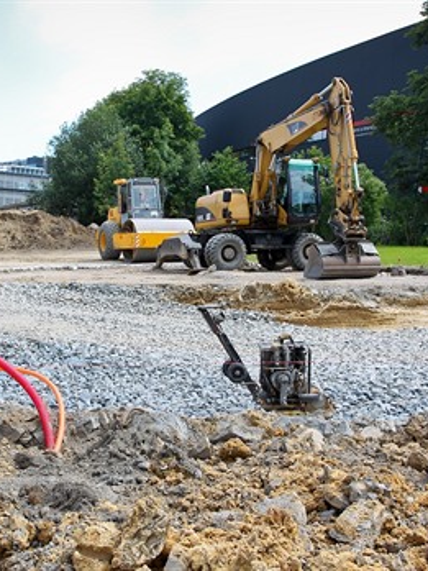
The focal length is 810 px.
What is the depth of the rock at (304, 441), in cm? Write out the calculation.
Edge pixels: (284, 442), (325, 443)
Actual size ≈ 22.0 cm
Size in the image = √((325 − 284)² + (443 − 442)²) = 41 px
Distance from the camera = focal length × actual size / size in the image = 810 × 22.0 / 41 = 434.6 cm
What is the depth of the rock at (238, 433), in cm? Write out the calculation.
Edge pixels: (213, 434), (264, 433)
Actual size ≈ 28.7 cm
Size in the image = √((264 − 213)² + (434 − 433)²) = 51 px
Distance from the camera = focal length × actual size / size in the image = 810 × 28.7 / 51 = 455.8 cm
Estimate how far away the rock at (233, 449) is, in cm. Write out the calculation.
Edge pixels: (217, 455), (251, 448)
Actual size ≈ 18.2 cm
Size in the image = √((251 − 217)² + (455 − 448)²) = 35 px
Distance from the camera = focal length × actual size / size in the image = 810 × 18.2 / 35 = 421.2 cm
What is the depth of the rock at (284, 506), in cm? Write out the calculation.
Edge pixels: (254, 505), (307, 520)
Actual size ≈ 21.6 cm
Size in the image = √((307 − 254)² + (520 − 505)²) = 55 px
Distance from the camera = focal length × actual size / size in the image = 810 × 21.6 / 55 = 318.1 cm
